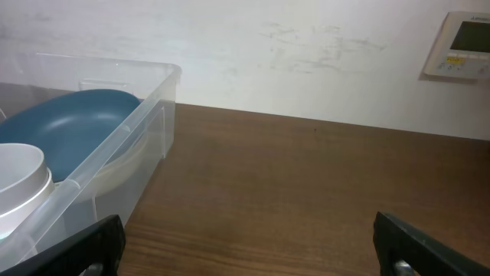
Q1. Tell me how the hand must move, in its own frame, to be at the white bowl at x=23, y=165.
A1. 0.173 m to the left; 0.029 m down; 0.094 m forward

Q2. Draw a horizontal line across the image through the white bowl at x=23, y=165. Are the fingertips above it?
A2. nope

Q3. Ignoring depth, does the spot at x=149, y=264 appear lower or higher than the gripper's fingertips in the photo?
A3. lower

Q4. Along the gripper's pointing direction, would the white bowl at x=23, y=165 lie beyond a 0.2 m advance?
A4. nope

